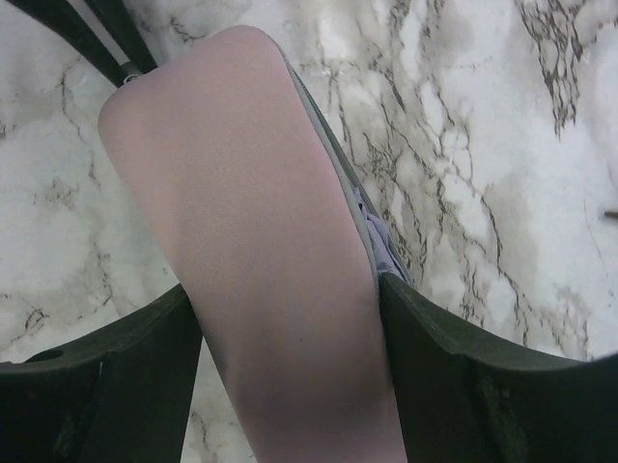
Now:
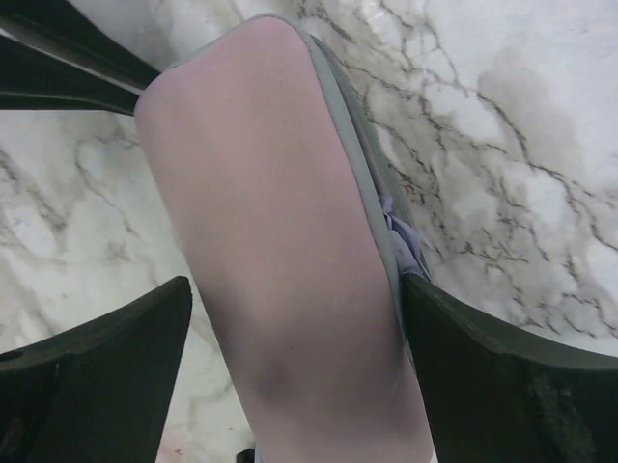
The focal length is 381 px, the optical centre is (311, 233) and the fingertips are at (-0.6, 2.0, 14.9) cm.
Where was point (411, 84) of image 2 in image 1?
[436, 166]
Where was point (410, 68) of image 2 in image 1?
[441, 153]
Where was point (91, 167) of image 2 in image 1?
[78, 91]
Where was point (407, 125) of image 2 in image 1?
[420, 198]
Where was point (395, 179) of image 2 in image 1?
[392, 237]
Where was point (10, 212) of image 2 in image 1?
out of view
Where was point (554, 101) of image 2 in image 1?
[530, 228]
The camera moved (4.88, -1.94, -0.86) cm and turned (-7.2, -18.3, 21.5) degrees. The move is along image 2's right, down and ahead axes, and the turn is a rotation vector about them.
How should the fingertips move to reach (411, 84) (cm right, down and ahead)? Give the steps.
Match in image 1: (436, 166)
Lens distortion: small
Without the rotation = (436, 166) rotated by (7.2, 18.3, -21.5) degrees = (545, 24)
Disparity in x = 545 - 411 = 134 px
Pixels from centre = 545 - 311 = 234 px
Depth = (focal length * move right - pixels from centre * move ahead) / disparity = (381 * 4.88 - 234 * (-0.86)) / 134 = (1859.28 - (-201.24)) / 134 = 2060.52 / 134 = 15.4 cm
Right of the camera = (x - centre x) * depth / focal length = (411 - 311) * 15.4 / 381 = 4.0 cm
Down from the camera = (y - centre y) * depth / focal length = (84 - 233) * 15.4 / 381 = -6.0 cm
From the fingertips = (right, down, depth) - fingertips = (4.0, -6.0, 15.4) - (-0.6, 2.0, 14.9) = (4.6, -8.0, 0.5) cm
Would the fingertips close on that exact spot? no
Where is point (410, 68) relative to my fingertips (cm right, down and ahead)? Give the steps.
Match in image 1: (441, 153)
Lens distortion: small
Without the rotation = (441, 153) rotated by (7.2, 18.3, -21.5) degrees = (546, 5)
Disparity in x = 546 - 410 = 136 px
Pixels from centre = 546 - 311 = 235 px
Depth = (focal length * move right - pixels from centre * move ahead) / disparity = (381 * 4.88 - 235 * (-0.86)) / 136 = (1859.28 - (-202.1)) / 136 = 2061.38 / 136 = 15.2 cm
Right of the camera = (x - centre x) * depth / focal length = (410 - 311) * 15.2 / 381 = 3.9 cm
Down from the camera = (y - centre y) * depth / focal length = (68 - 233) * 15.2 / 381 = -6.6 cm
From the fingertips = (right, down, depth) - fingertips = (3.9, -6.6, 15.2) - (-0.6, 2.0, 14.9) = (4.5, -8.6, 0.3) cm
Would the fingertips close on that exact spot? no
